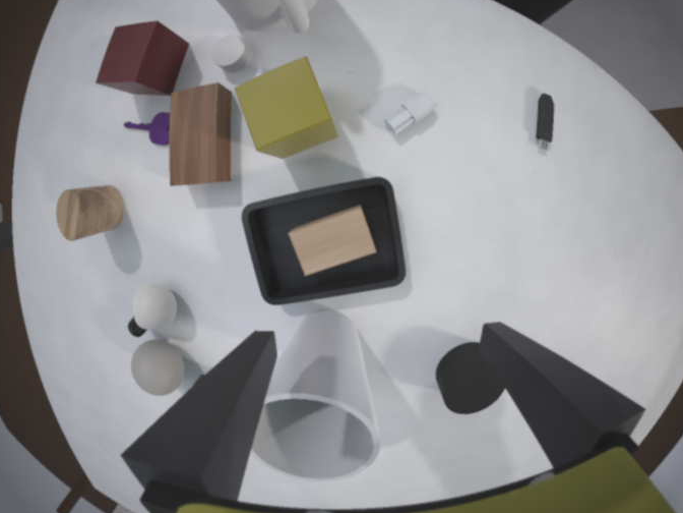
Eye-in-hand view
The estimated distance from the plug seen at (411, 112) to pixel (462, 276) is 11.8 centimeters.
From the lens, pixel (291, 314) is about 21.3 centimeters away.
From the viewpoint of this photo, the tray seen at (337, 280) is 20.2 centimeters away.
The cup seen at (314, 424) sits 15.9 centimeters from the camera.
